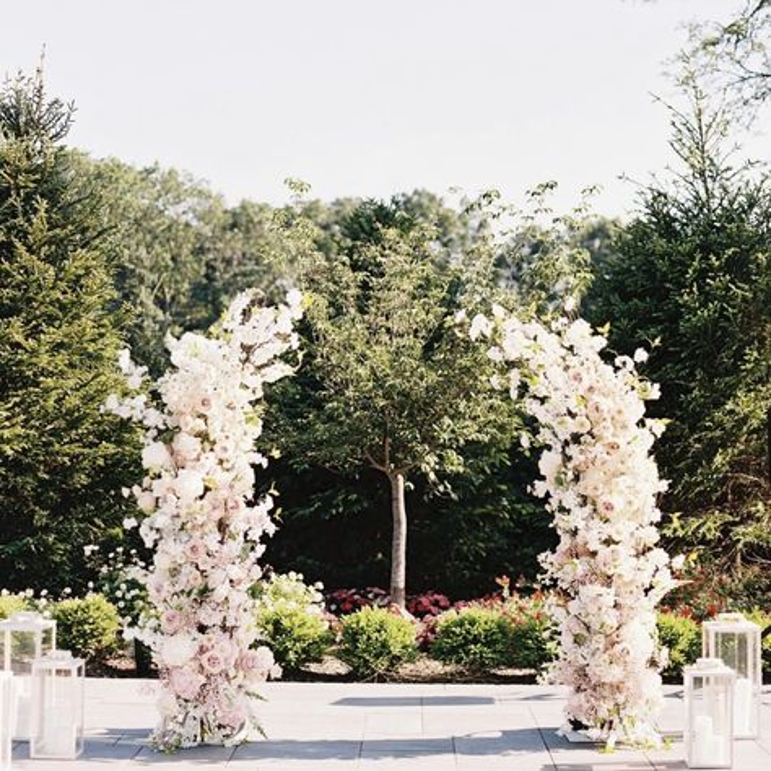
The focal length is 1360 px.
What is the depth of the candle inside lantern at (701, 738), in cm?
769.9
